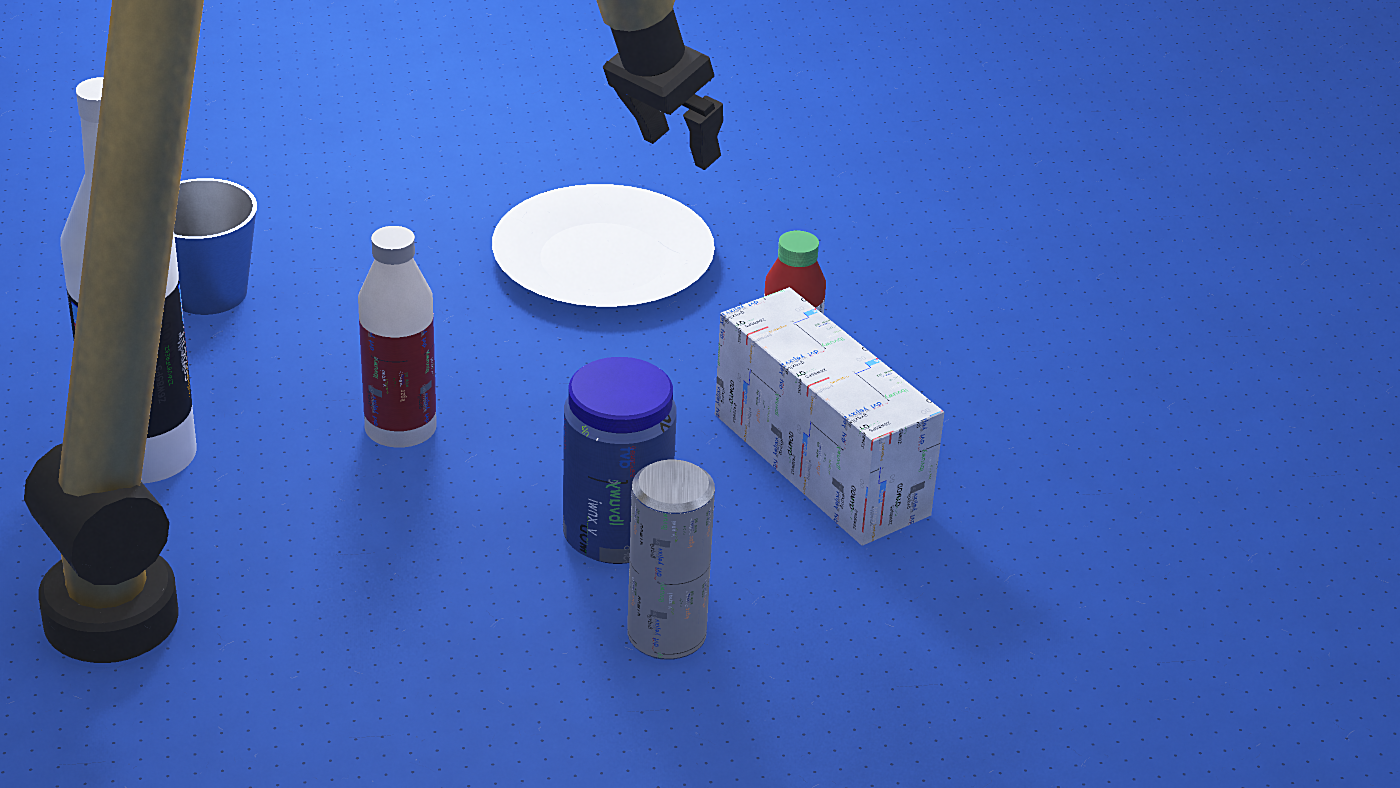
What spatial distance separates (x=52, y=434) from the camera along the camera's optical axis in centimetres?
177.0

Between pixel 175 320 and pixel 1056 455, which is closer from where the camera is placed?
pixel 175 320

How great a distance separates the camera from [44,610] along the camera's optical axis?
61.90 inches

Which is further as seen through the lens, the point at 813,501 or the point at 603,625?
the point at 813,501

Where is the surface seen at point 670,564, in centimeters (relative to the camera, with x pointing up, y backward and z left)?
(-10.9, -155.0, 1.9)

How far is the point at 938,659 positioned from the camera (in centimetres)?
161.7

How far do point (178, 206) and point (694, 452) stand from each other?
0.467 meters

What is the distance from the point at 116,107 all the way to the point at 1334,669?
2.857 ft

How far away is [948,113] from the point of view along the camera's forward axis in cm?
220.1

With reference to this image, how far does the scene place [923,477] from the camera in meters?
1.707

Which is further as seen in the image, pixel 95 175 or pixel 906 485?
pixel 906 485

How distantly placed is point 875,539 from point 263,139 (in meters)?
0.724

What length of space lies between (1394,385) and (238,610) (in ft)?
2.973

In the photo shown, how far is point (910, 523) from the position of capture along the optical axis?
5.665ft

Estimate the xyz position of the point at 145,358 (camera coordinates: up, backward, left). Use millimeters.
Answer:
(22, -1484, 340)

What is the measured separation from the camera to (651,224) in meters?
2.016

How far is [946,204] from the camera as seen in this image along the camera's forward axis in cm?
207.6
